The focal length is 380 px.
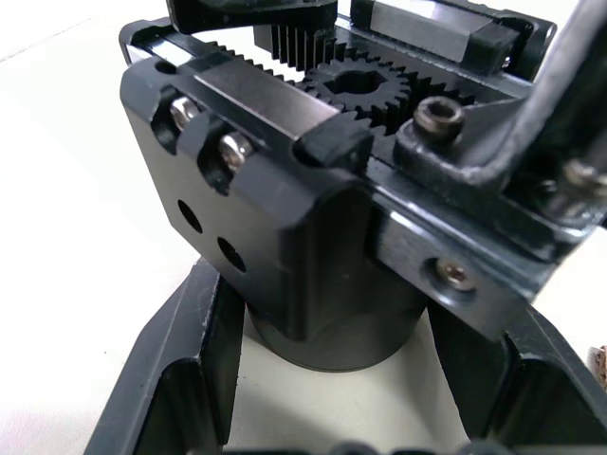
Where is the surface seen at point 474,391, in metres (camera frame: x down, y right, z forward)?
(0.030, 0.031, 0.068)

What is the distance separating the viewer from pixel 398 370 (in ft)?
0.31

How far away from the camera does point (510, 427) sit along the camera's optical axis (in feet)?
0.20

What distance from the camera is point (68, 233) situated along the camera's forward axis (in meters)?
0.12

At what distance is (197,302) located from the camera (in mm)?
65

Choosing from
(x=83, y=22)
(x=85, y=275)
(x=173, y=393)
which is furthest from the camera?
(x=83, y=22)

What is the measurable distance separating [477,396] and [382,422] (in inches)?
1.08

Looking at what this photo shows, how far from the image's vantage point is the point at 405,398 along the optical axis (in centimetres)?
9.0

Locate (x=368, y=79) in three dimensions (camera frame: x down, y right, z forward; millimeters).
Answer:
(-25, 11, 62)

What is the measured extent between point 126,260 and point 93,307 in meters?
0.02

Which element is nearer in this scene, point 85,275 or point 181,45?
point 181,45

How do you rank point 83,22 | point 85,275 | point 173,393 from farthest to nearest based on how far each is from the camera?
point 83,22, point 85,275, point 173,393

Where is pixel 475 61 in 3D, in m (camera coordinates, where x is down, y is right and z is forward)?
(-0.027, 0.027, 0.060)

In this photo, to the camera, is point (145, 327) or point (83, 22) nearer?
point (145, 327)

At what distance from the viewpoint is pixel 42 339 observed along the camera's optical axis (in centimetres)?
9.7

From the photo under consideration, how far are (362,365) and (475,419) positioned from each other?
27 mm

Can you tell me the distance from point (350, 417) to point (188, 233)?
0.06 meters

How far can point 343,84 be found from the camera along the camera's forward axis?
0.203 ft

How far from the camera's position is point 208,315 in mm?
63

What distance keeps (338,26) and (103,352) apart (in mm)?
93

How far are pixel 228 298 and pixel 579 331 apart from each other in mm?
95

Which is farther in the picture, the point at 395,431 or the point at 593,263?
the point at 593,263

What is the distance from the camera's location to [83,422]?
84 mm
